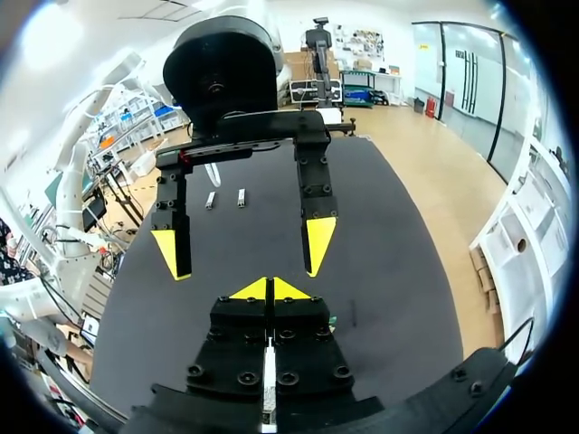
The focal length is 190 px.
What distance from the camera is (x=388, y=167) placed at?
0.443 metres

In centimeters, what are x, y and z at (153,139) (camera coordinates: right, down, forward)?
(-298.2, -171.6, 368.7)

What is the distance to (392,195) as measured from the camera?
0.370 metres

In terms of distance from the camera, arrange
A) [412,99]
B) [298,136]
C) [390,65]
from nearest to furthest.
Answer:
[298,136] < [390,65] < [412,99]

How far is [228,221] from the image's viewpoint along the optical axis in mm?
390

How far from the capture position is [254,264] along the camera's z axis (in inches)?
12.24

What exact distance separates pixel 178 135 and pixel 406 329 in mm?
4336

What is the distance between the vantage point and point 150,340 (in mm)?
215

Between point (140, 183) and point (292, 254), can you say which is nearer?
point (292, 254)

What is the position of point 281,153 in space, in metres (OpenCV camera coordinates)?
(0.015, -0.172, 0.557)

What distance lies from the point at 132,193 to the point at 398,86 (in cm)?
549.8

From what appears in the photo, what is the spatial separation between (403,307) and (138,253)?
1.762 ft

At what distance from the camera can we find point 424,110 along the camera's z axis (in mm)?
2790

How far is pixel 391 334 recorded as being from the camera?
0.613 ft

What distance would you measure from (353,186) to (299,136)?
0.327 meters

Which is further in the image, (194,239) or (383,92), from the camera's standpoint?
(383,92)

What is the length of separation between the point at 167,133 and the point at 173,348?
4869mm

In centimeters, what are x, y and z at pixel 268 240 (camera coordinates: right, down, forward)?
(-1.6, 5.3, 34.3)

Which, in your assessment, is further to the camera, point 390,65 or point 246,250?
point 390,65

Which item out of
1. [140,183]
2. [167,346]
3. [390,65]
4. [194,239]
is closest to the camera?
[167,346]

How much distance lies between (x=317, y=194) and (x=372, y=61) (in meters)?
4.503

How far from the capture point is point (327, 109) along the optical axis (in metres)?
2.044

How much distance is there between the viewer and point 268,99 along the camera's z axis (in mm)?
113
